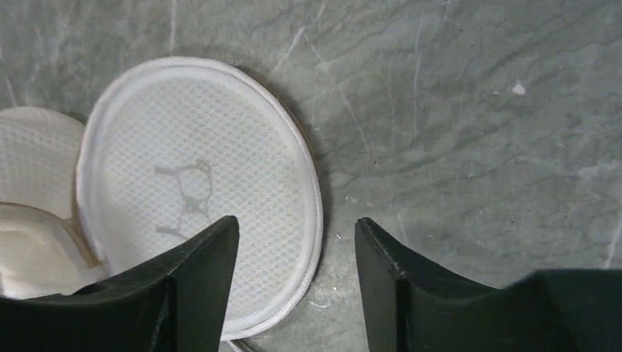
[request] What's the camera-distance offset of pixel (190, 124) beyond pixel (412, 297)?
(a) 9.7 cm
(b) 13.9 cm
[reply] (b)
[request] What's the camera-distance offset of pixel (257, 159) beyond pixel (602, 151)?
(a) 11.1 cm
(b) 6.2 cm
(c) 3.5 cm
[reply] (b)
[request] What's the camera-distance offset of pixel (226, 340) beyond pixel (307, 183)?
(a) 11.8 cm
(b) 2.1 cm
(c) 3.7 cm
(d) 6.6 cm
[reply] (c)
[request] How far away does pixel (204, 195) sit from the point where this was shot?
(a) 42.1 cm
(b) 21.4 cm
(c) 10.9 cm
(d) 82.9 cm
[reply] (b)
